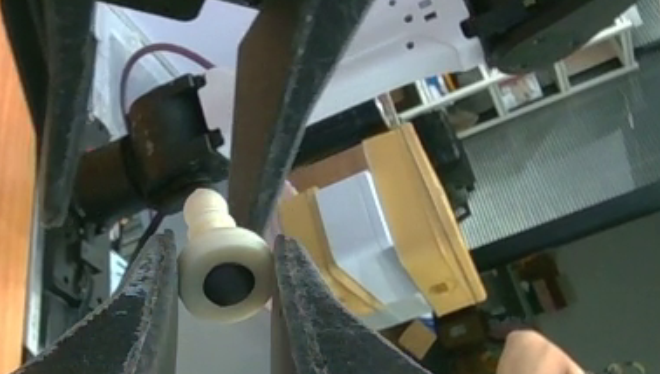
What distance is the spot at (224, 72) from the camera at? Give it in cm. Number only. 55.7
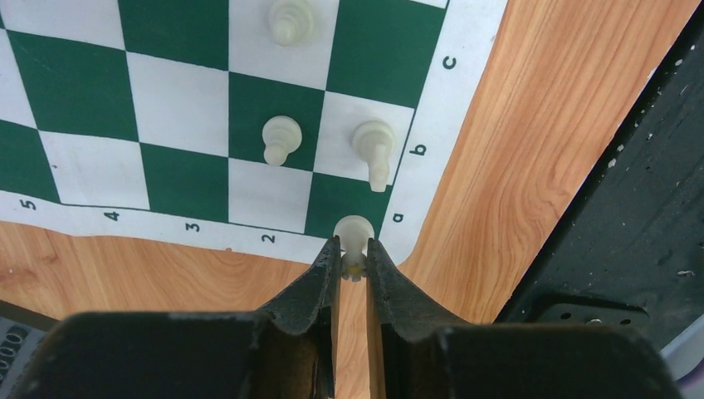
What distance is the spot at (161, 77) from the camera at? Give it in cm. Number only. 13.6
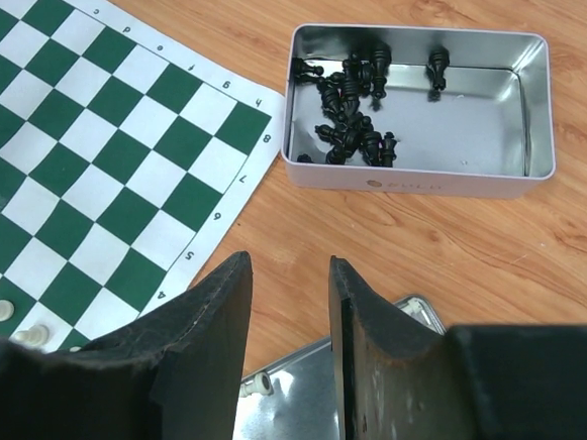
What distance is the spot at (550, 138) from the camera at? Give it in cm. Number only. 29.7
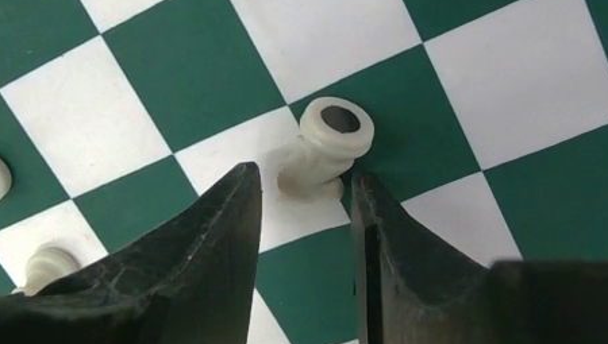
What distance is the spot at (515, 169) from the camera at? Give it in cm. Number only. 14.6
